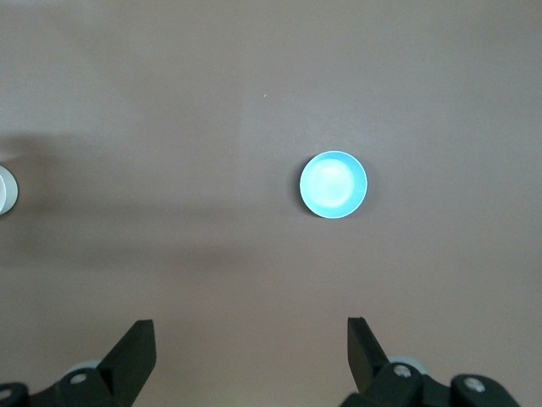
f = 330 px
[INFO] the spot at <246, 340> depth from viewpoint: 26.1 inches
[INFO] the spot at <23, 153> camera distance: 24.2 inches
[INFO] depth of the spot at <35, 328>: 25.7 inches
[INFO] the spot at <234, 245> range from camera: 25.2 inches
[INFO] the spot at <200, 331> distance from lens: 25.9 inches
[INFO] the spot at <102, 311> depth value: 25.6 inches
